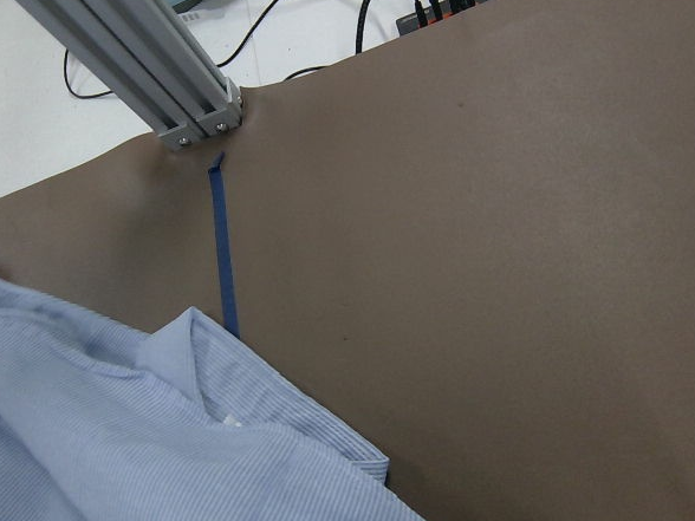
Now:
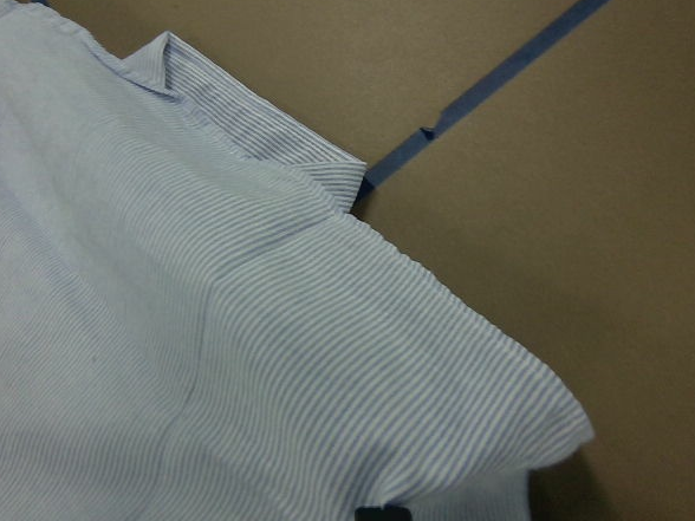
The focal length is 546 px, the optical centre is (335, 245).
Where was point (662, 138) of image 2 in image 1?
out of view
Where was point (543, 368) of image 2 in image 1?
out of view
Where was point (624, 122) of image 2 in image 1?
out of view
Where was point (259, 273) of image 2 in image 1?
out of view
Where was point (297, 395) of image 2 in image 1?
out of view
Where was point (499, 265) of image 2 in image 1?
out of view
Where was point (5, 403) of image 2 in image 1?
out of view
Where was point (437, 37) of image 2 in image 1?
out of view
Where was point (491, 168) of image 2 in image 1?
out of view
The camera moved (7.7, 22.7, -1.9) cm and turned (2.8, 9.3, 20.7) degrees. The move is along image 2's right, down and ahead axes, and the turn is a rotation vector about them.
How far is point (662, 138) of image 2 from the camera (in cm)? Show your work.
Match in image 1: out of view, so can't triangulate
Depth by eye ≈ 22.3 cm
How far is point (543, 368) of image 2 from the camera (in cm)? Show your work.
Match in image 1: out of view, so can't triangulate
Depth by eye ≈ 17.0 cm
